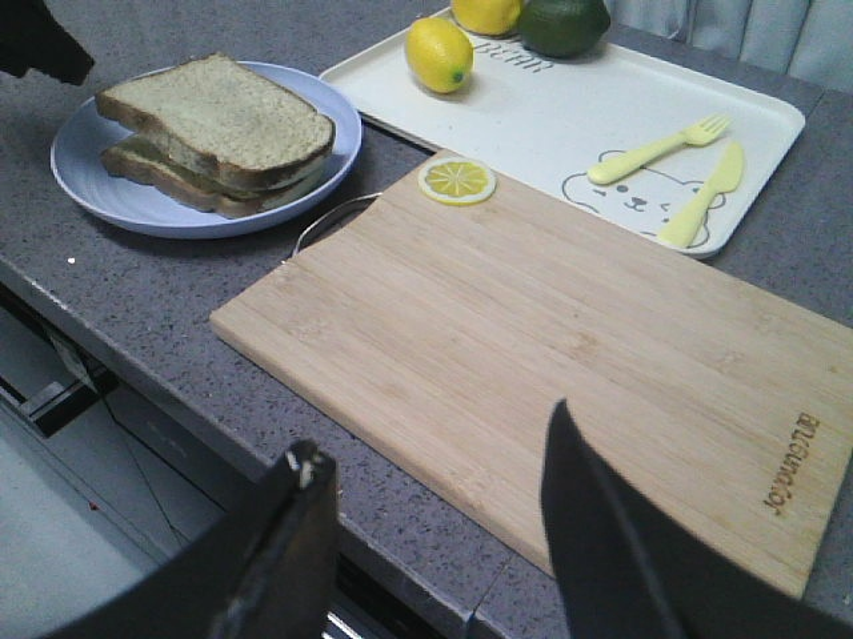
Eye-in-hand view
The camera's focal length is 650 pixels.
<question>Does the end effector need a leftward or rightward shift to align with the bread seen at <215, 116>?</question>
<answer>Left, I think.</answer>
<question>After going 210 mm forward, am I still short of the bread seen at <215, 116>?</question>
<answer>Yep</answer>
